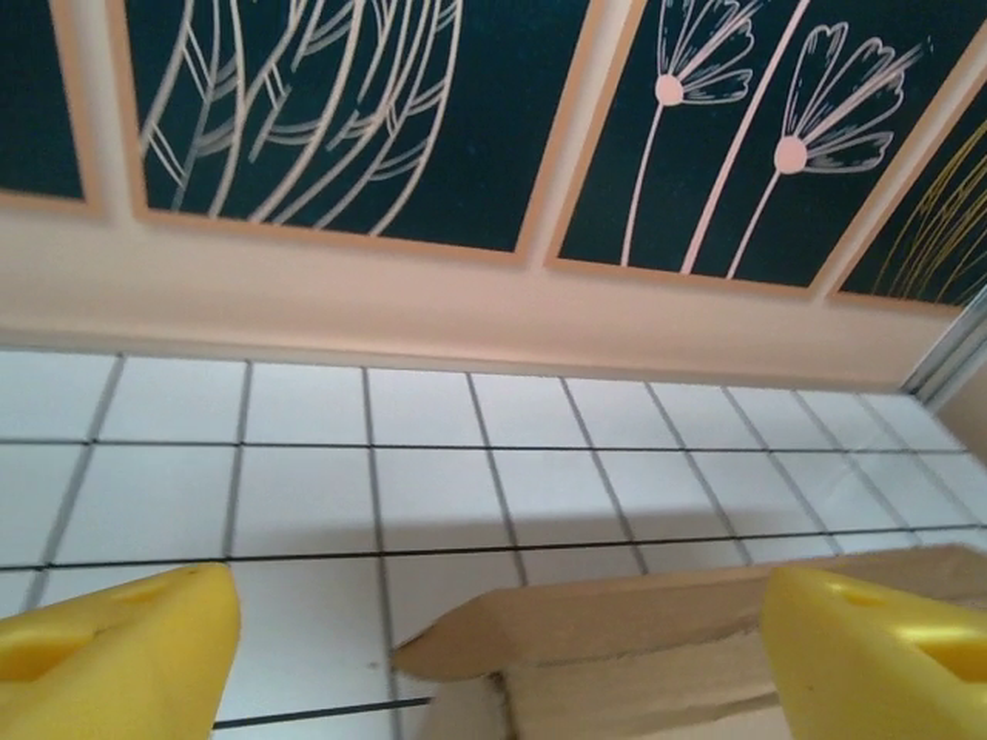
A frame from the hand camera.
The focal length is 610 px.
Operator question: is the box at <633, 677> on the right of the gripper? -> Yes
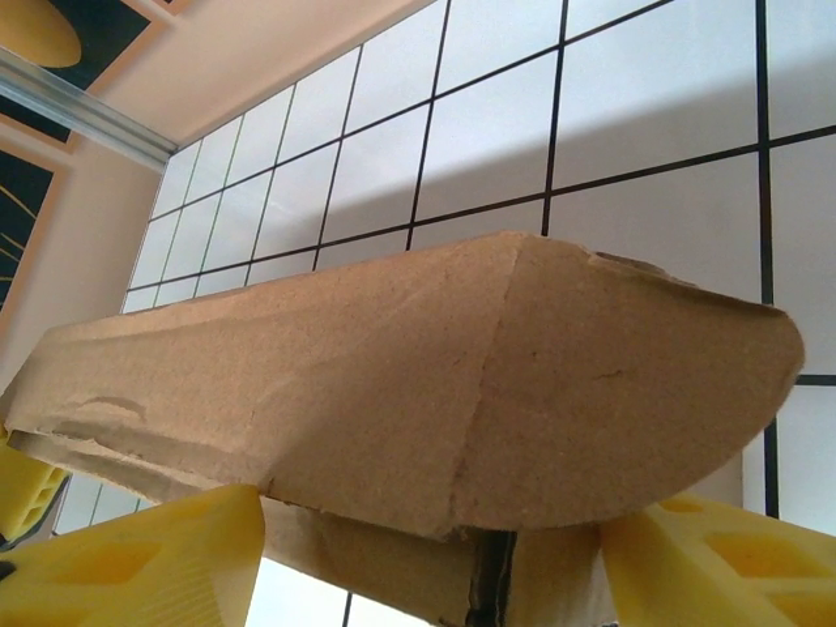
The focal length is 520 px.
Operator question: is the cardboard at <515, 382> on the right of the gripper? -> Yes
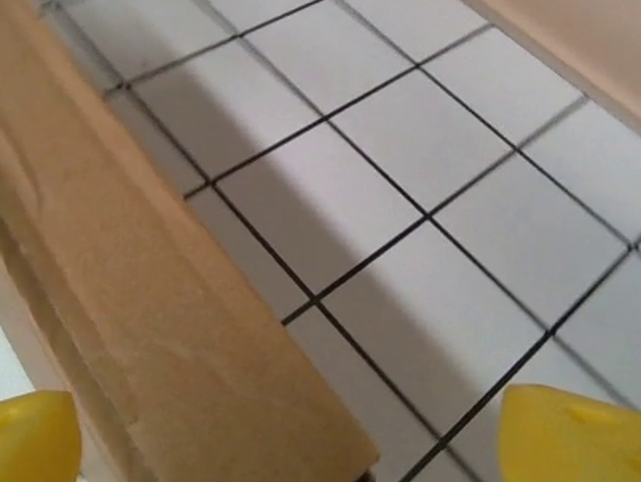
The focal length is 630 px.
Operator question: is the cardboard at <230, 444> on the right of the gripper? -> No
